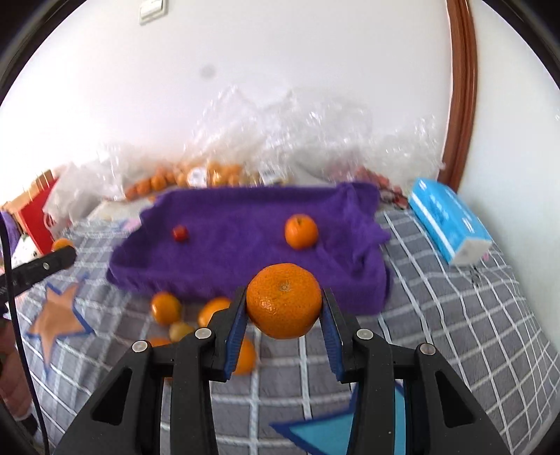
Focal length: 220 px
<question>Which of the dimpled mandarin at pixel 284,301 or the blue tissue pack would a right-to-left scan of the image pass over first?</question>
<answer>the blue tissue pack</answer>
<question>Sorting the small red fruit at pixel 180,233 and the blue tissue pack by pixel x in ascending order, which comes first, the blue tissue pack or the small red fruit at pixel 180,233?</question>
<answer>the small red fruit</answer>
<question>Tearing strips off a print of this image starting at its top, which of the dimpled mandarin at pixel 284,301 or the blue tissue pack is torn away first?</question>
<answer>the blue tissue pack</answer>
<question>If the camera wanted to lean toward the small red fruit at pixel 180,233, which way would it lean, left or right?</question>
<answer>left</answer>
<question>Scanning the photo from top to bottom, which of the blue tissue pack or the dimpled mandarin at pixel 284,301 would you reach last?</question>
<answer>the dimpled mandarin</answer>
